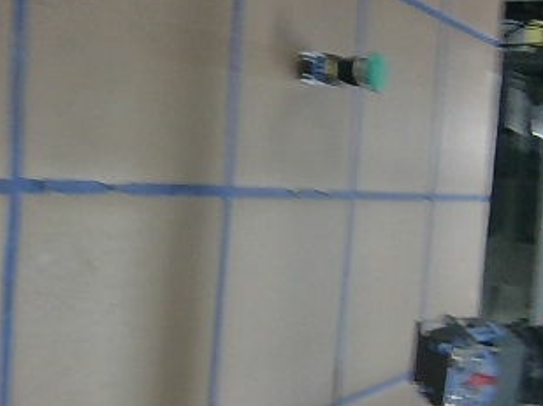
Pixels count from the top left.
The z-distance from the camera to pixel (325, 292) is 88 centimeters.
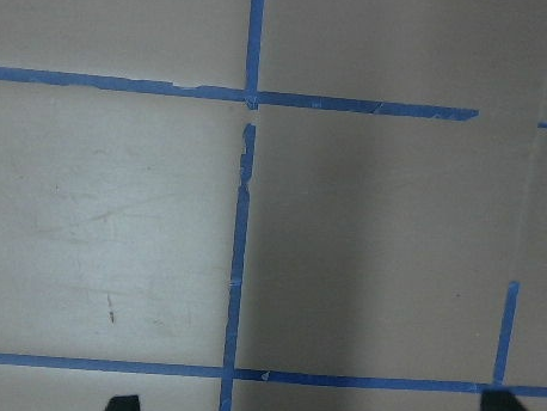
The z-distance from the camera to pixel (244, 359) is 48 centimeters.
